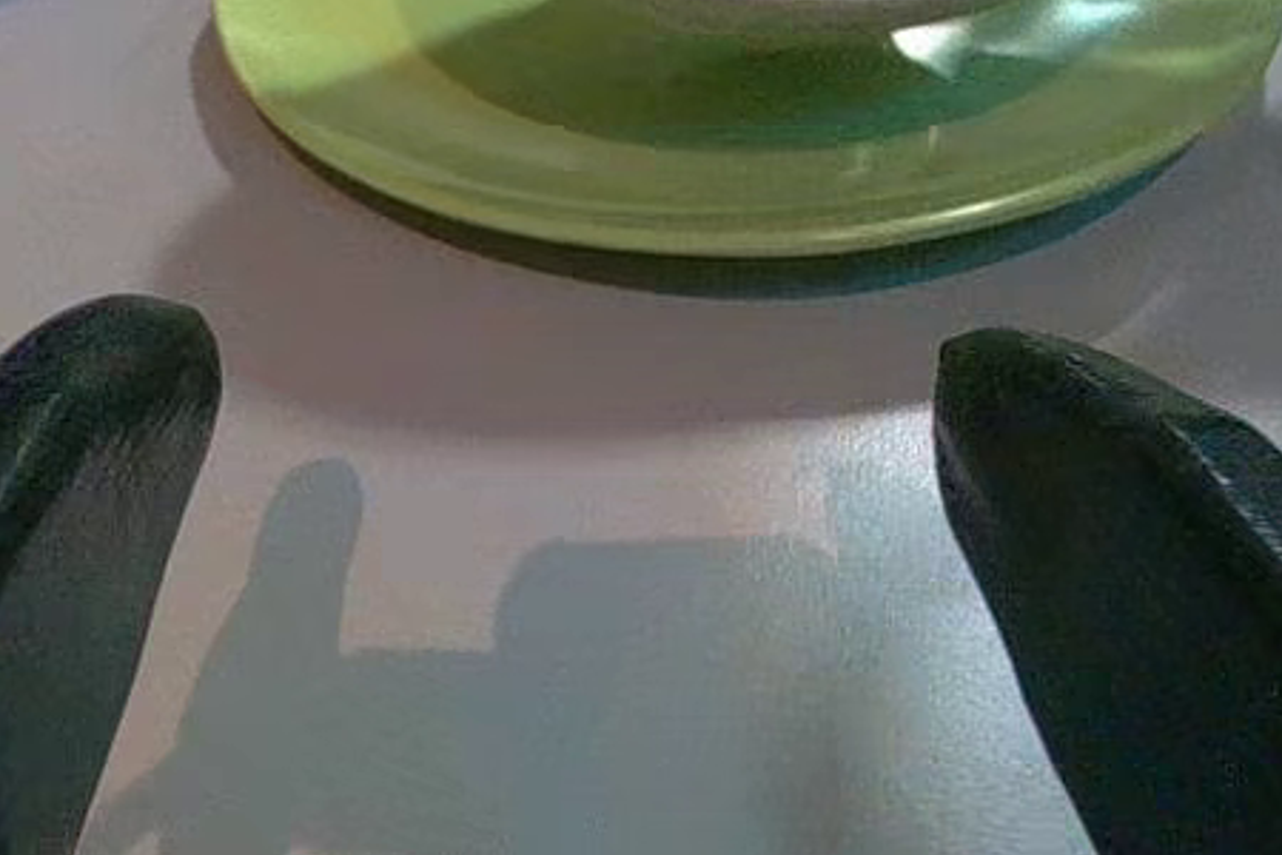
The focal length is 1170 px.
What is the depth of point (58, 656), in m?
0.071
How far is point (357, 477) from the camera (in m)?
0.165
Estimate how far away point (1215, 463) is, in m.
0.071
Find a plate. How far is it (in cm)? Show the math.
Position in the image: (494, 104)
Opposite edges: (224, 43), (1260, 74)
Apparent size = √((1260 - 224)² + (74 - 43)²) = 1036 px
Real size ≈ 18.7 cm
Depth = focal length × real size / apparent size = 1170 × 18.7 / 1036 = 21.1 cm
